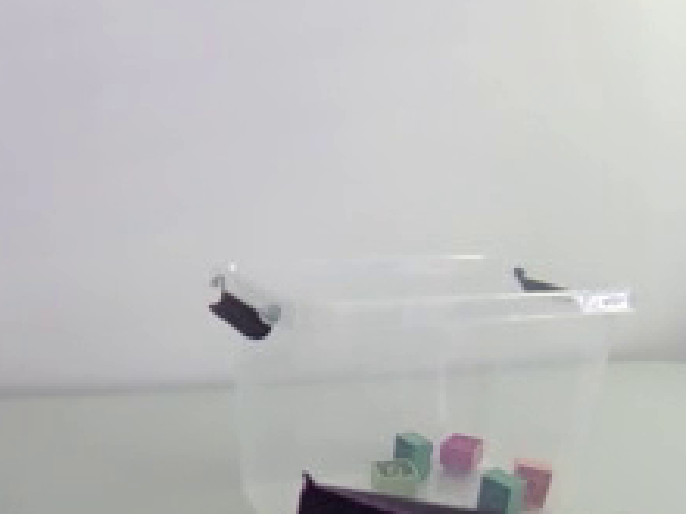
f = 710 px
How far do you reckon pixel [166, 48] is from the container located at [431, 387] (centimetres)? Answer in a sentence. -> The estimated distance from the container located at [431, 387] to pixel [166, 48] is 50.8 centimeters.
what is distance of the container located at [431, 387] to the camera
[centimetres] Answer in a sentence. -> The z-distance from the camera to the container located at [431, 387] is 43.3 centimeters.
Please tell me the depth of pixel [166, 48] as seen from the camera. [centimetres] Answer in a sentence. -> In camera coordinates, pixel [166, 48] has a depth of 75.1 centimeters.
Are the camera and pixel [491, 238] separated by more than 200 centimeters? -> no
